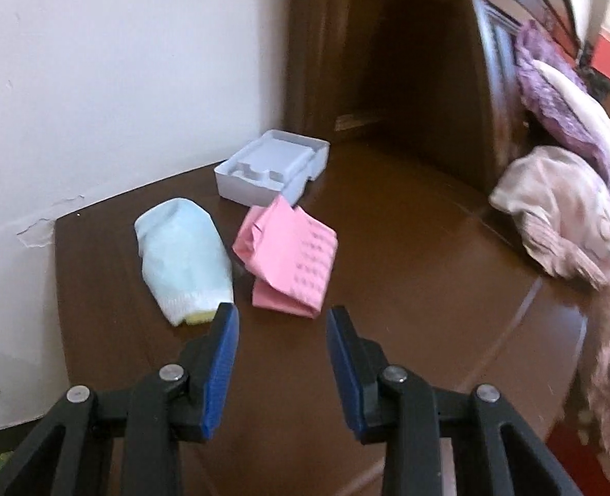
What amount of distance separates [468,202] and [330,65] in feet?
0.737

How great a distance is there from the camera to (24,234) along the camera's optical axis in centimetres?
23.9

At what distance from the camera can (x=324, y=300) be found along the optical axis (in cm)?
22.3

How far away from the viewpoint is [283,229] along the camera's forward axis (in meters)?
0.221

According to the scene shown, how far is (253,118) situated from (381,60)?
192 millimetres

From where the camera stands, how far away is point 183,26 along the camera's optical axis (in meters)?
0.226

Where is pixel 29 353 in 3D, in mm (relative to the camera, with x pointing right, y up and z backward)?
(-405, -168, -316)

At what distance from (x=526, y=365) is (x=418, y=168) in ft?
0.906

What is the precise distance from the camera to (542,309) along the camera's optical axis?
0.737ft

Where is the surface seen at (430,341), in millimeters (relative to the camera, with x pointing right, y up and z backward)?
(88, -66, -203)

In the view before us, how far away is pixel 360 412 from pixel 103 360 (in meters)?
0.177

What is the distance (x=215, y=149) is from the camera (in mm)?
340

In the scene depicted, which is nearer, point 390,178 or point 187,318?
point 187,318

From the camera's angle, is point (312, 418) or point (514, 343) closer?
point (312, 418)

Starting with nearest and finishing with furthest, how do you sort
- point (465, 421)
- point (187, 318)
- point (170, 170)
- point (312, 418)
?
point (465, 421), point (312, 418), point (187, 318), point (170, 170)

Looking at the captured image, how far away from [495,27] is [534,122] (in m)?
0.185

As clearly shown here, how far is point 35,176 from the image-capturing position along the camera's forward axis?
21.9 cm

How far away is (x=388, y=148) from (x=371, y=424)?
403 millimetres

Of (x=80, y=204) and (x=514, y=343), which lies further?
(x=80, y=204)

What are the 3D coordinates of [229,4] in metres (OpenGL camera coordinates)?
(-0.070, 0.240, -0.237)

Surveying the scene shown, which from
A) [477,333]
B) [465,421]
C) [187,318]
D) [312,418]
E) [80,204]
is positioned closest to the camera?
[465,421]

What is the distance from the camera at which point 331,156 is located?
38.2cm

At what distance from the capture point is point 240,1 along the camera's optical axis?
240 mm
